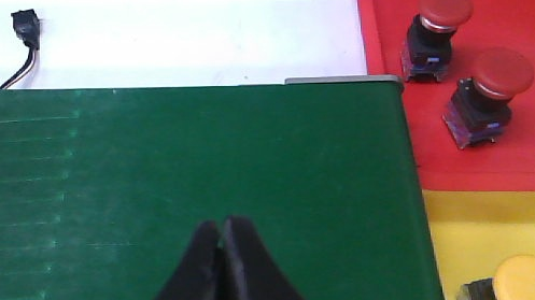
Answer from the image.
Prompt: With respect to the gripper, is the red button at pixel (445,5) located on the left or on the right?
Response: right

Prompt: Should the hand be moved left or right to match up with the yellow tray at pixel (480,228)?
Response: right

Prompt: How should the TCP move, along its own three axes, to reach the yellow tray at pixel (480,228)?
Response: right: 17.4 cm; down: 12.9 cm; forward: 22.0 cm

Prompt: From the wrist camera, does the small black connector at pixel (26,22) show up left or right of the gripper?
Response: left

